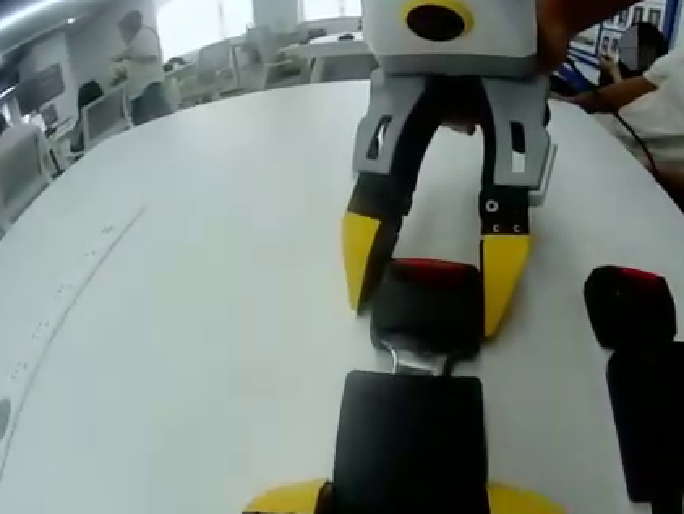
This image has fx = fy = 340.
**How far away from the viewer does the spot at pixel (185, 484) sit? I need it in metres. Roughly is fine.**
0.11 m

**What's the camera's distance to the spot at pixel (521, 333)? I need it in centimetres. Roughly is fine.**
15 cm

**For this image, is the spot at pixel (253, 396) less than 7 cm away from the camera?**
no

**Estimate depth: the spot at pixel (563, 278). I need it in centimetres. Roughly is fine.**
18 cm

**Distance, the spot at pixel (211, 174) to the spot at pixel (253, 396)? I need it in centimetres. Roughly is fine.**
27 cm

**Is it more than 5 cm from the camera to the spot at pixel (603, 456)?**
yes

